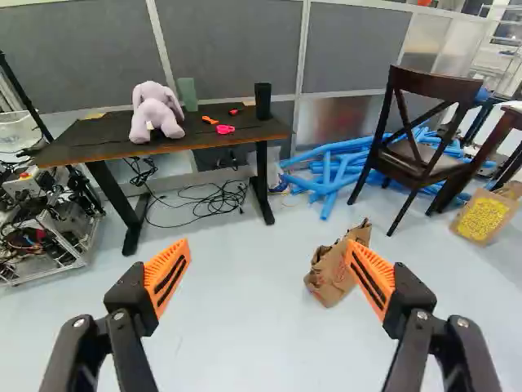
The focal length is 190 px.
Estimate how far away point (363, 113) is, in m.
1.72
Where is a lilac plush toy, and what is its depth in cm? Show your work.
Pixel: (153, 113)
Edge pixels: (132, 113), (182, 110)
Apparent size = √((182 - 132)² + (113 - 110)²) = 50 px
Actual size ≈ 22.4 cm
Distance from the camera = focal length · actual size / apparent size = 190 · 22.4 / 50 = 85.1 cm
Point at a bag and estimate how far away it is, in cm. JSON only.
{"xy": [328, 273], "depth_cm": 85.0}
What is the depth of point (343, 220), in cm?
141.0
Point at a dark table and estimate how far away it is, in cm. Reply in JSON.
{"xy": [74, 146], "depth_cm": 84.3}
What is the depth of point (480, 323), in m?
0.89
